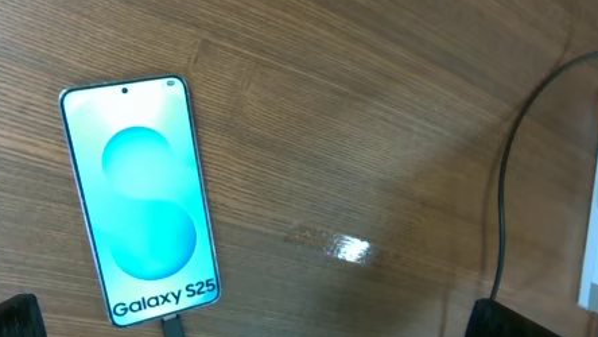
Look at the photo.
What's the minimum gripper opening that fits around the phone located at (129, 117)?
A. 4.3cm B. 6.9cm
B. 6.9cm
